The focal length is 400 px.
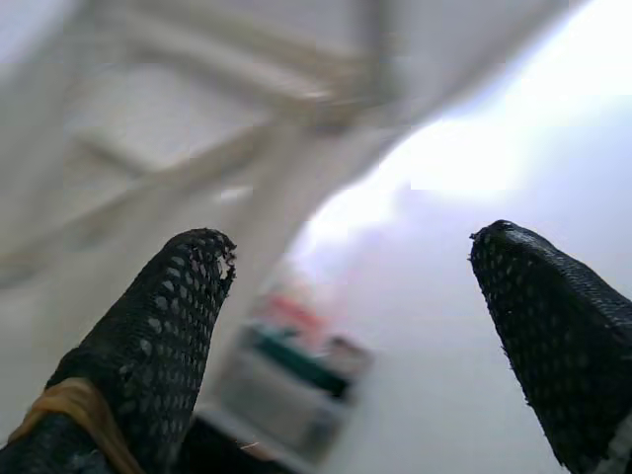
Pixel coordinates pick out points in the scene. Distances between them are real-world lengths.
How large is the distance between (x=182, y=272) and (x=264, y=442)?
0.818 metres

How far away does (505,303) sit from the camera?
8.3 cm

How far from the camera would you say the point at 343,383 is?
0.855m

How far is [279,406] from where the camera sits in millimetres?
803

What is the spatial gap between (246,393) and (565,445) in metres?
0.801

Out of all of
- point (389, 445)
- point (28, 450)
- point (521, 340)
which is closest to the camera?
point (28, 450)

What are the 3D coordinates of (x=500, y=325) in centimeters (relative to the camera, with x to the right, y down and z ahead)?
(3.9, 2.0, 8.5)

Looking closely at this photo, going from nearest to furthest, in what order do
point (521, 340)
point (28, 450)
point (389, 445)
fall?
point (28, 450), point (521, 340), point (389, 445)

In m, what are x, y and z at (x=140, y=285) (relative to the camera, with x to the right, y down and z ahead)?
(-0.031, 0.010, 0.072)

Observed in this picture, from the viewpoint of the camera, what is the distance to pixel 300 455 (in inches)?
31.74

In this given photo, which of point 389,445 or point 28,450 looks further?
point 389,445

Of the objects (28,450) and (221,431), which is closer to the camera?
(28,450)

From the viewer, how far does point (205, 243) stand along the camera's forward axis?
0.087 meters

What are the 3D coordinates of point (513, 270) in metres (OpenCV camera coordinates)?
(0.040, 0.008, 0.080)

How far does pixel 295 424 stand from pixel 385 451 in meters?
0.196

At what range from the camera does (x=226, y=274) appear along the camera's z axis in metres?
0.095

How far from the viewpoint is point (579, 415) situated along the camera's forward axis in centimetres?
6.3

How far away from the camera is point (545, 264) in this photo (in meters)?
0.073

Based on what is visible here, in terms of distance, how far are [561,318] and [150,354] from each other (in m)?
0.066

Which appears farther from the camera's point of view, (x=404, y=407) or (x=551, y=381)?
(x=404, y=407)

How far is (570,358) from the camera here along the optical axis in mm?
65
